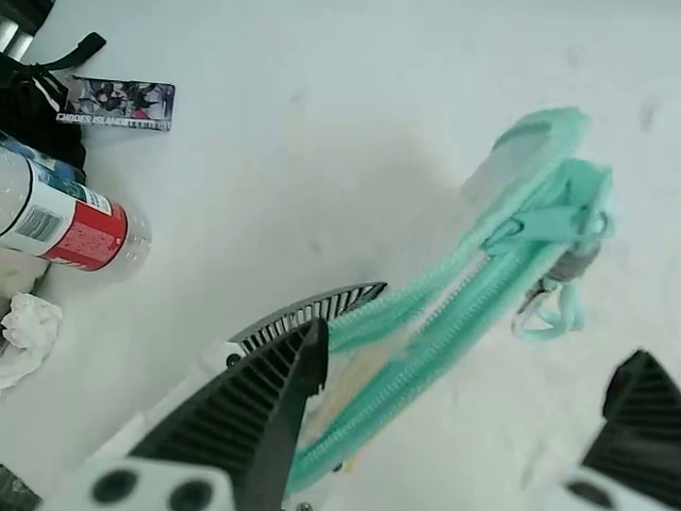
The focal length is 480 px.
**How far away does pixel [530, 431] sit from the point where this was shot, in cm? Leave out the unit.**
30.2

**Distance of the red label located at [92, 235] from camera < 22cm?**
No

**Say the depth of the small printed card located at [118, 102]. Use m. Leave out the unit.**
0.445

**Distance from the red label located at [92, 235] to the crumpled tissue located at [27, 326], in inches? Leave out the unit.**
4.8

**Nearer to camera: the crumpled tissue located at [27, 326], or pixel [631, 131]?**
pixel [631, 131]

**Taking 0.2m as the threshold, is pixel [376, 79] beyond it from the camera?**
Yes

